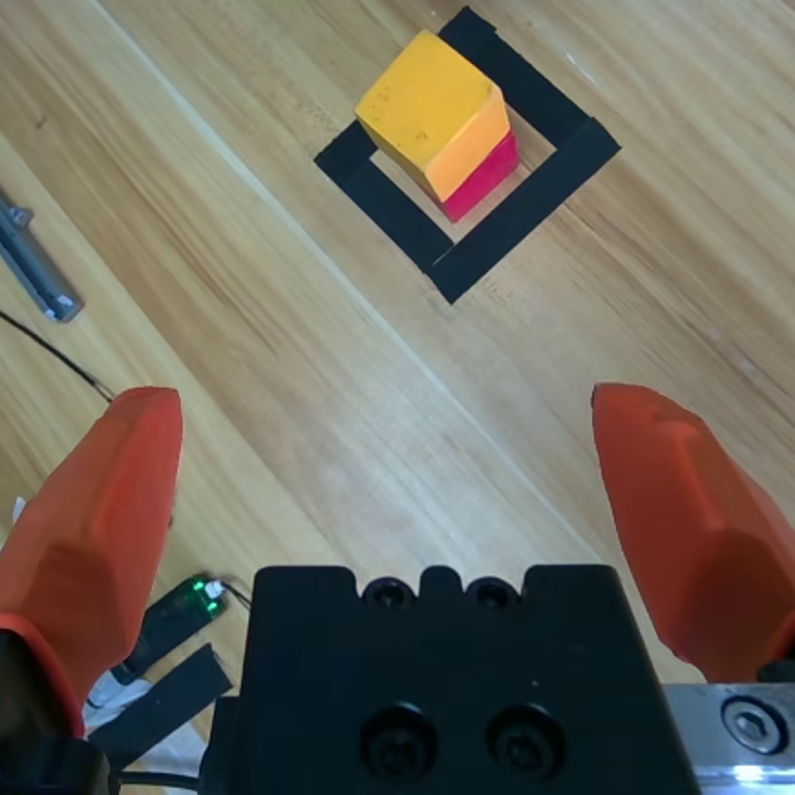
1. need width of the yellow cube at <432, 105>
About 0.050m
2. For this image, determine the depth of the black tape square.
About 0.322m
3. Which one is deeper in the image, the yellow cube at <432, 105> or the red cube at <485, 176>?
The red cube
